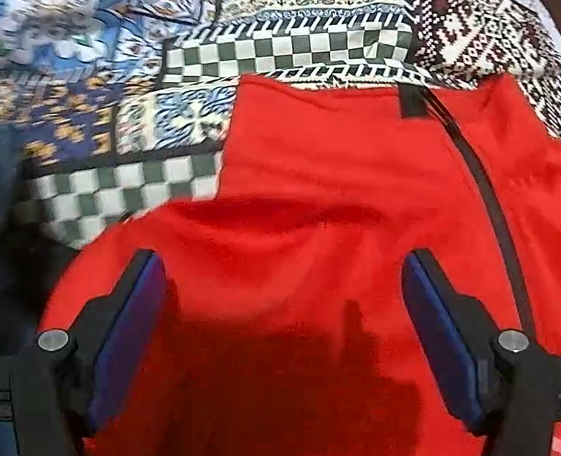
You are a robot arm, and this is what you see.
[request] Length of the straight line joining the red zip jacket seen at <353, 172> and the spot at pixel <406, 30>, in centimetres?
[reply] Roughly 17.6 cm.
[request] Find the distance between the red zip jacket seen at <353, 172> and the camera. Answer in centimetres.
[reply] Looks like 20.5 cm.
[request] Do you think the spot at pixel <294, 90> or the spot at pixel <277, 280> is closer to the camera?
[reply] The spot at pixel <277, 280> sits closer.
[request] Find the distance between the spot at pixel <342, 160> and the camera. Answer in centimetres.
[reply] 20.5 cm.
